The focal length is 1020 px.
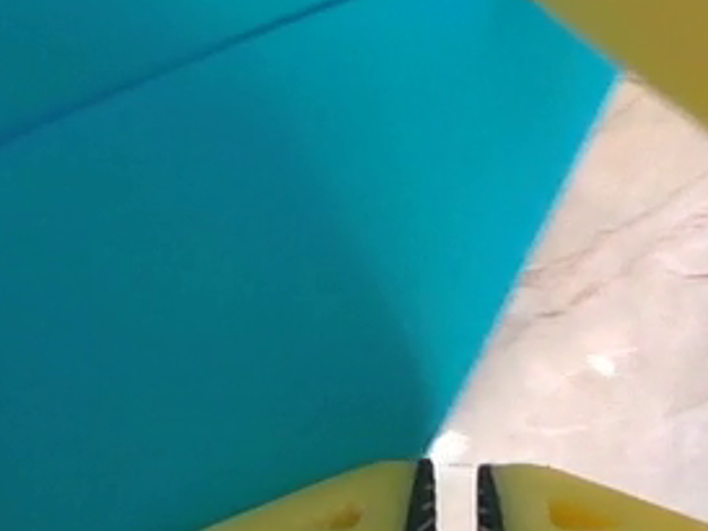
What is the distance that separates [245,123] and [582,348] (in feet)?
0.179

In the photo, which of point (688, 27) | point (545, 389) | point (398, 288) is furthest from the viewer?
point (545, 389)

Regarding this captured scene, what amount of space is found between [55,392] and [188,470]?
1.5 centimetres

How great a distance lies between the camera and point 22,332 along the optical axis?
0.073 metres

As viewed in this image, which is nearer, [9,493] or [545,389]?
[9,493]

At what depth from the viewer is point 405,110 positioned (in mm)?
84

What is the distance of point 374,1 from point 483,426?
0.166 ft

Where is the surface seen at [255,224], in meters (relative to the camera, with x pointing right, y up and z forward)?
(-0.008, 0.003, 0.080)

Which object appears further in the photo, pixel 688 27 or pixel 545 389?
pixel 545 389

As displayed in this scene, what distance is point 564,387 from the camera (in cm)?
11.5

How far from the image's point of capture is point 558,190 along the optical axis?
100 millimetres

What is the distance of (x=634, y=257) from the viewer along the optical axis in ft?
0.371

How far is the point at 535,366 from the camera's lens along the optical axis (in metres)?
0.111

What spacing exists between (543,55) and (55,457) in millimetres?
52

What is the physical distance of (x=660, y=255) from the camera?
0.380 feet

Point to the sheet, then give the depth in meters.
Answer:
(76, 24), 0.066 meters

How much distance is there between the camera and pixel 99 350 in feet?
0.252

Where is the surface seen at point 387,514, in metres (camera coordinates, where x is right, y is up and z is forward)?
(0.003, -0.019, 0.081)
